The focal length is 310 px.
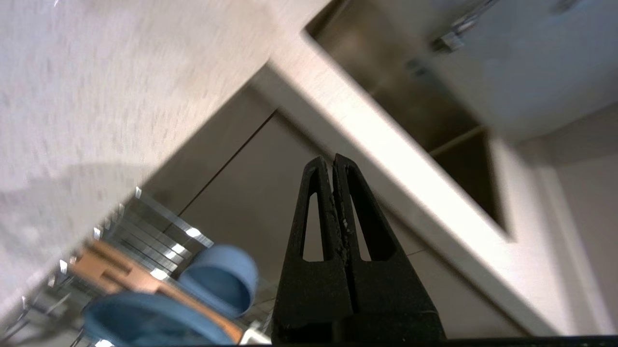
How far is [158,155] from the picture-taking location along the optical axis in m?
0.235

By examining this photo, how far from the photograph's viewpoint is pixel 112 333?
0.409 m

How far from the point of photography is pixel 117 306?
15.06 inches

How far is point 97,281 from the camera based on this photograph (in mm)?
421

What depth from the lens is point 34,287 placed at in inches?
6.28

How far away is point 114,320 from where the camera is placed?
39.8 cm

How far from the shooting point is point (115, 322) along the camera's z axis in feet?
1.314
